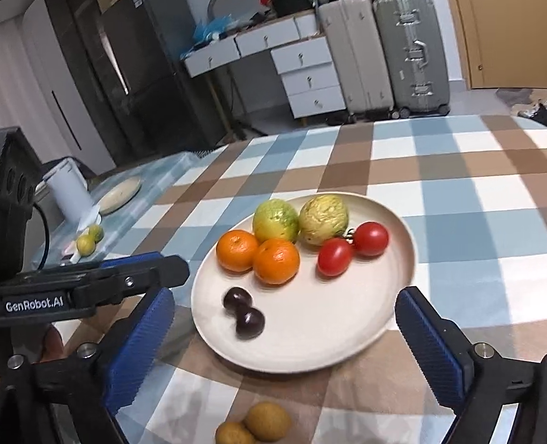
- Estimate how far from the lens the spot at pixel (x=158, y=28) is. Use a full sentence.
- The depth at the spot at pixel (x=158, y=28) is 168.5 cm.
- What's the as-the-crow-flies distance from the spot at pixel (x=83, y=239) to the spot at pixel (x=134, y=52)? Use a full sentence.
- A straight line from the spot at pixel (x=83, y=239) to the spot at pixel (x=134, y=52) would be 194.9 cm long.
- Point to a cream plate.
- (x=370, y=310)
